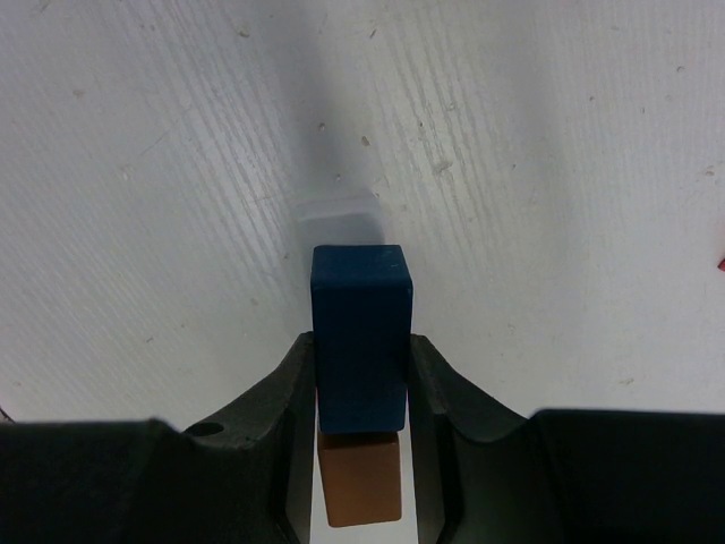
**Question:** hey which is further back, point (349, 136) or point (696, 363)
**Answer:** point (696, 363)

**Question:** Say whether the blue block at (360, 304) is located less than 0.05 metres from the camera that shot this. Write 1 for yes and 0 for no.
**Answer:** 0

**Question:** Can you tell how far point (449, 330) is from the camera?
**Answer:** 0.189 metres

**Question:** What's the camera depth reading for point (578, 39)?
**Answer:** 0.141 metres

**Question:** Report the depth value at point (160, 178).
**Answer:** 0.152 metres

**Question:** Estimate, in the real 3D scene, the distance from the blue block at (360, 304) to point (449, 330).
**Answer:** 0.070 metres

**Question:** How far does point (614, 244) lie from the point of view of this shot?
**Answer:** 0.176 metres

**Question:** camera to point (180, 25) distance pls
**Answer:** 0.132 metres

